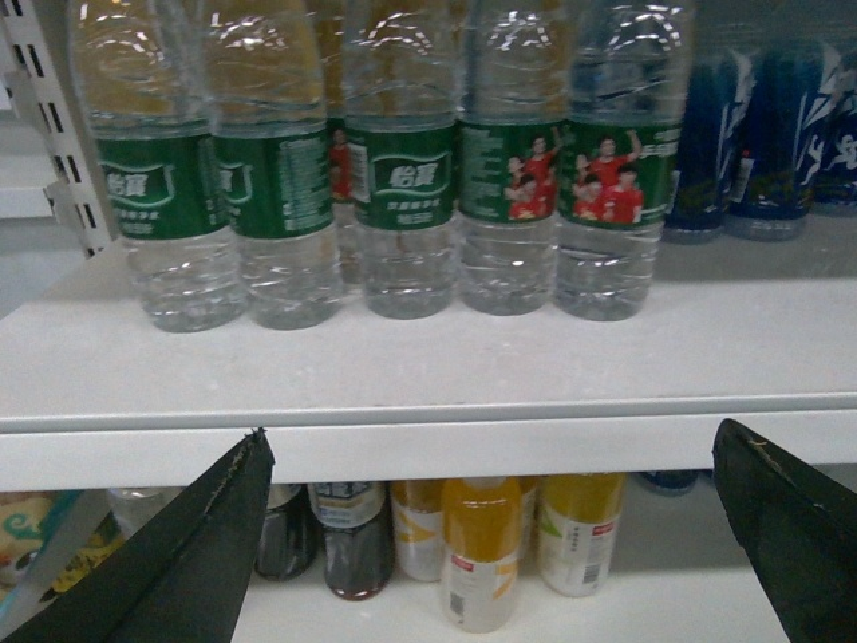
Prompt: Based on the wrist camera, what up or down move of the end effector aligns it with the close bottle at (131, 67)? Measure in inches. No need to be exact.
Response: 2 inches up

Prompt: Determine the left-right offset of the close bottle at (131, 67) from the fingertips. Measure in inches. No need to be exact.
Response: 6 inches left

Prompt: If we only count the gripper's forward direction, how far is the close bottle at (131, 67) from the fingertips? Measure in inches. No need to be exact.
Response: 9 inches

